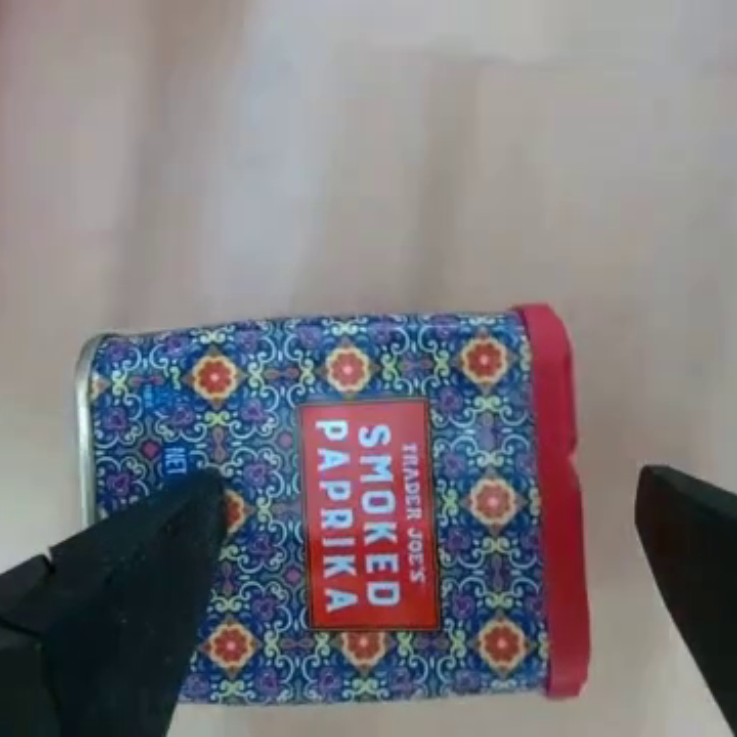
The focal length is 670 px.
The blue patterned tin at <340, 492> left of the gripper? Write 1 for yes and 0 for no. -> 1
